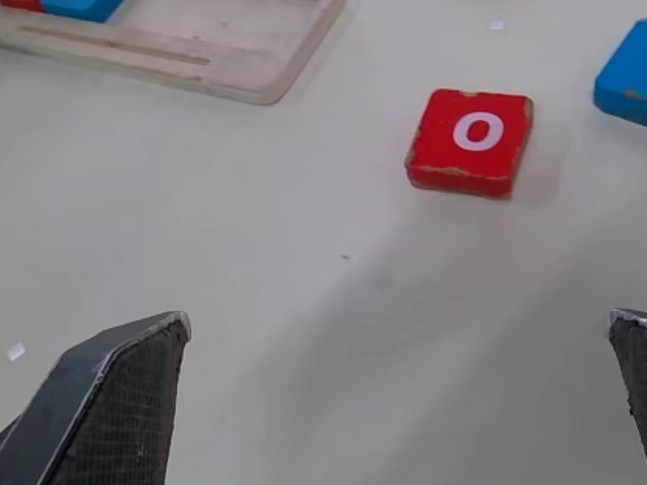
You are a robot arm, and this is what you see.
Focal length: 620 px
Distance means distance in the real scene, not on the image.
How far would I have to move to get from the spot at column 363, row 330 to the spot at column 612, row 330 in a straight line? 2.8 inches.
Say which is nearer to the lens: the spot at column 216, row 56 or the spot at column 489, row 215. The spot at column 489, row 215.
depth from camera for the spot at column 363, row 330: 6.3 inches.
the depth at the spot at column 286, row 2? 9.6 inches.
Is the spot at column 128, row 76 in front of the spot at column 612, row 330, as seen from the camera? No.
